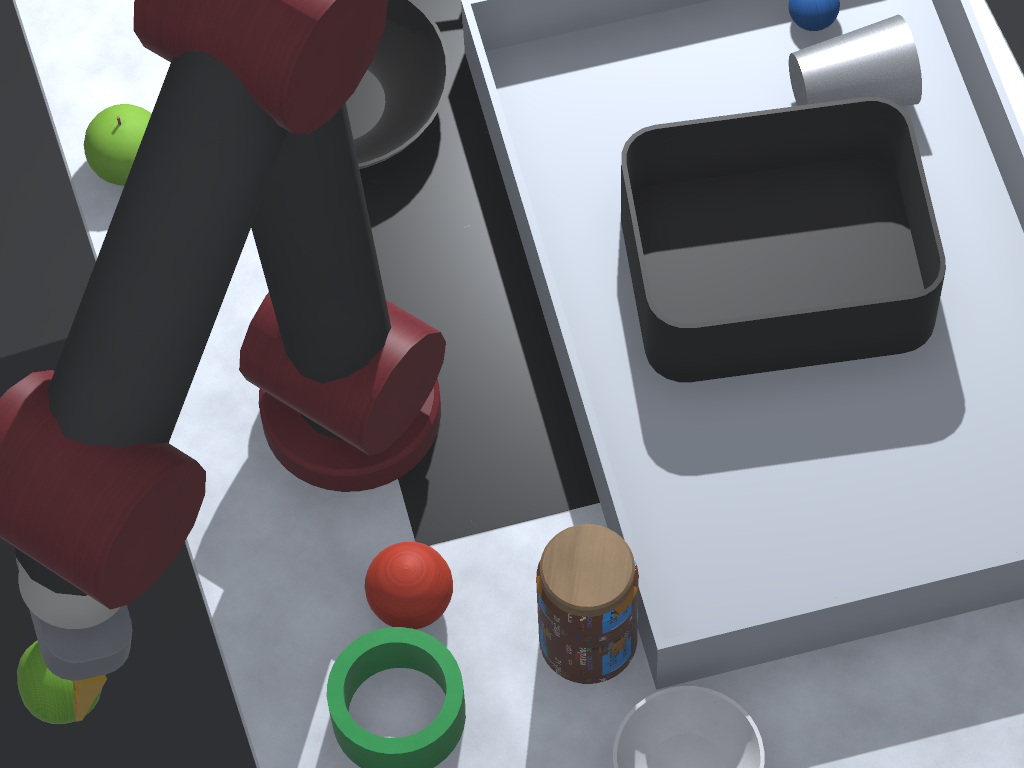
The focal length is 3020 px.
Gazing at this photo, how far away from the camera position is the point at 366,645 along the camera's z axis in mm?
2234

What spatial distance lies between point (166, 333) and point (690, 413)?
62.4 cm

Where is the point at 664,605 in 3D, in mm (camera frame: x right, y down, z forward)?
(116, 168, 2291)

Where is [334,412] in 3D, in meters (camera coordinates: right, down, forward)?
(-0.133, 0.021, 2.253)

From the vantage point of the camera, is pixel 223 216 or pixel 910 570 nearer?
pixel 223 216

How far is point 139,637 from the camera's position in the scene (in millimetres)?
3313

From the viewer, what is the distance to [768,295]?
2414 millimetres

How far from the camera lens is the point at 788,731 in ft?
7.360

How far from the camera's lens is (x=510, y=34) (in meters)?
2.525

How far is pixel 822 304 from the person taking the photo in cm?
240.9

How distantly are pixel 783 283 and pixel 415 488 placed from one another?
342 mm

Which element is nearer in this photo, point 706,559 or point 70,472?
point 70,472

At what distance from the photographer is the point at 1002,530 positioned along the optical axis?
231.3cm

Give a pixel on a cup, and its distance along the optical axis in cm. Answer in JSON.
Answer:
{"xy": [860, 66], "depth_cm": 244.1}

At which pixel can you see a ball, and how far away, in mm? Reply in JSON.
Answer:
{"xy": [408, 585], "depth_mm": 2239}

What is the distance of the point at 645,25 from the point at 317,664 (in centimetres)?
63.5

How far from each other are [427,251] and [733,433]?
0.974 feet

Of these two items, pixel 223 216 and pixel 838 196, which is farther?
pixel 838 196

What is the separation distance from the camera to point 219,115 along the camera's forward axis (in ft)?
6.028
